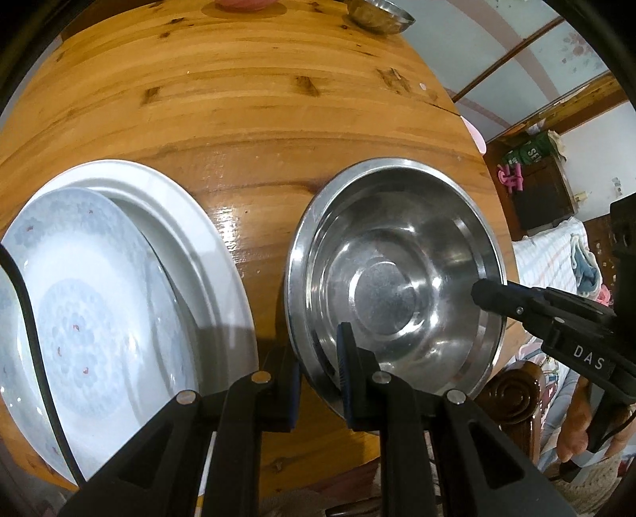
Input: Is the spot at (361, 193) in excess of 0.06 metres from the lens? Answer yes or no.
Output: yes
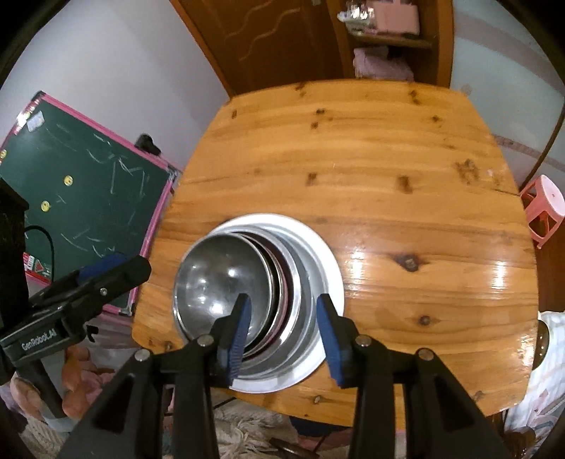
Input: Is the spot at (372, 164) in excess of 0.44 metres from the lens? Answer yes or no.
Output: no
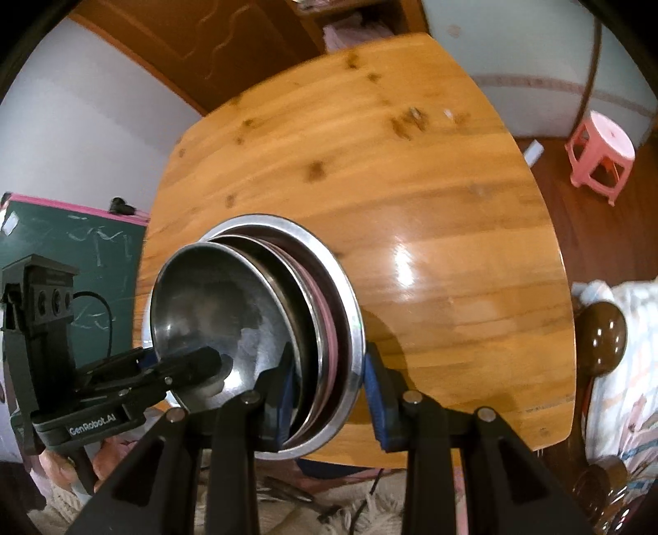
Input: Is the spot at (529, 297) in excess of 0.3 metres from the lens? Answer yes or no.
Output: no
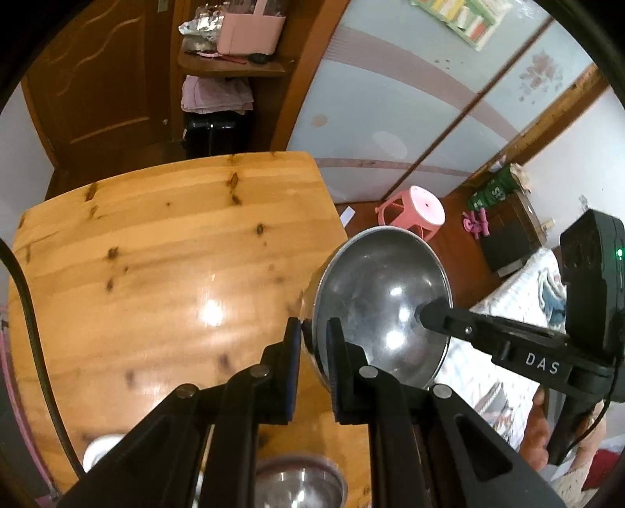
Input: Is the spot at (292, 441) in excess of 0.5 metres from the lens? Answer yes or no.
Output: no
